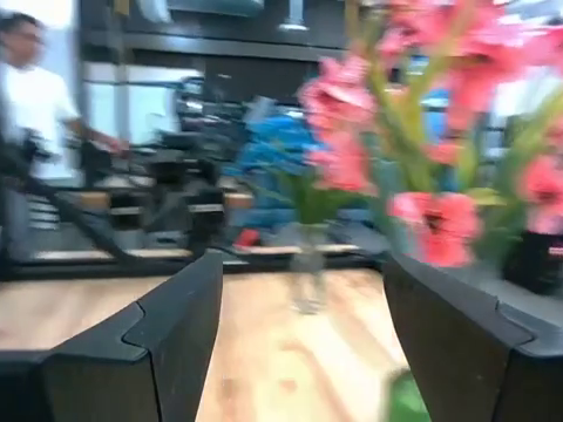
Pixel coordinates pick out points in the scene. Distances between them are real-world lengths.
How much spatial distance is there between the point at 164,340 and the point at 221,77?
13.568 ft

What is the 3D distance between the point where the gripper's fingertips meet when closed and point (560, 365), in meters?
0.065

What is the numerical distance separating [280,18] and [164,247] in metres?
3.766

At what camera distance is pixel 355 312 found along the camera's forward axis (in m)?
0.619

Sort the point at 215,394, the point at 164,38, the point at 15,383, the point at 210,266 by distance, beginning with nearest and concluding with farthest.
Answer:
the point at 15,383
the point at 210,266
the point at 215,394
the point at 164,38

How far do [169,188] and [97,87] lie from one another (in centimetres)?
325.9

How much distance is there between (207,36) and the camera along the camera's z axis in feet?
12.511

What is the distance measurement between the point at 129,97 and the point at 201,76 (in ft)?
2.589

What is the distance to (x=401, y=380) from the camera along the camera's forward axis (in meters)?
0.357

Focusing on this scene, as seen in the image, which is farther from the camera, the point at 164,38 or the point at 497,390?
the point at 164,38

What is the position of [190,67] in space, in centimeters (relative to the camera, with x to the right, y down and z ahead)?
(-91.4, -144.6, 380.0)

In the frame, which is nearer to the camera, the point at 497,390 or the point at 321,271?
the point at 497,390

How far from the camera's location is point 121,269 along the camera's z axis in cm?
73.4

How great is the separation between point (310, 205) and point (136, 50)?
368.6 centimetres

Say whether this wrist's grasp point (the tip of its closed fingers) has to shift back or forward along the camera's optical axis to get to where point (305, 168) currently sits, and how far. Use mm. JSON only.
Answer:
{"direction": "forward", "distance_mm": 457}

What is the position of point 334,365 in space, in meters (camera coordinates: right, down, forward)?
(0.065, 0.189, 0.468)

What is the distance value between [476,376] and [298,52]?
4.424m

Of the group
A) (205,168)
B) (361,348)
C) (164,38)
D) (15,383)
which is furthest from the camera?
(164,38)

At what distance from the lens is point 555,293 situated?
2.952 meters

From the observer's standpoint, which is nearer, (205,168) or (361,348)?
(361,348)

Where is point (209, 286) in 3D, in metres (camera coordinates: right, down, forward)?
(-0.017, 0.017, 0.088)

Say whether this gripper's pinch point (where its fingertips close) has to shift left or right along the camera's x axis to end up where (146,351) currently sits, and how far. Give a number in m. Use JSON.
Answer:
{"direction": "left", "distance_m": 0.030}

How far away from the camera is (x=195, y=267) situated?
9.4 cm

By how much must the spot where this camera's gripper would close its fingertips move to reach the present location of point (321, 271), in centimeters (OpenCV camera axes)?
(5.6, 8.0, 51.2)

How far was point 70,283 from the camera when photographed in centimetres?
69.4

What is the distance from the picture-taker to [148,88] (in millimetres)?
3440

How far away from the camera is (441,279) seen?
87 millimetres
